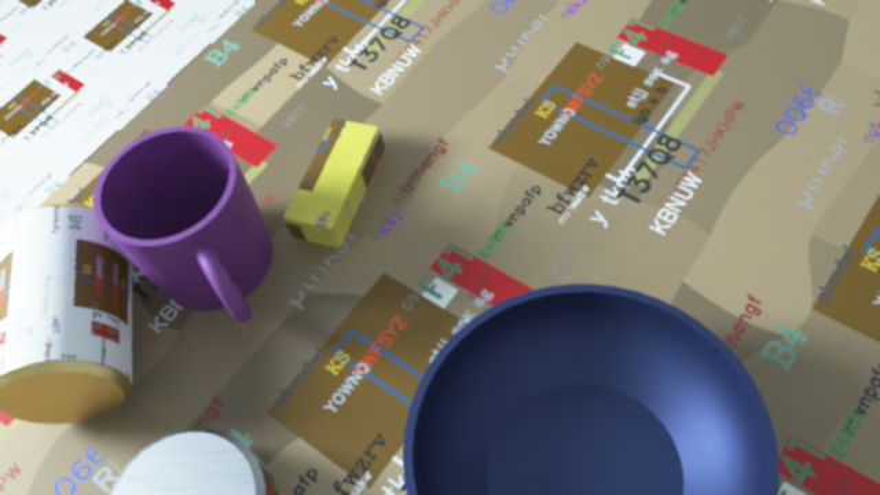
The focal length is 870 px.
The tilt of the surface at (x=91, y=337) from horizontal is 50 deg.
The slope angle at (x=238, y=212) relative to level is 89 deg.
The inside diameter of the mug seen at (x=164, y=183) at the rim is 3 in.
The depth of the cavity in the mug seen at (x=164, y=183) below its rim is 3 in.
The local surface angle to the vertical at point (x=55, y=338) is 68 deg.
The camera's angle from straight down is 32 deg.
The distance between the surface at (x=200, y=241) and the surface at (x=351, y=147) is 5 in.
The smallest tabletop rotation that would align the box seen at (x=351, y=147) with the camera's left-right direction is 71 deg.
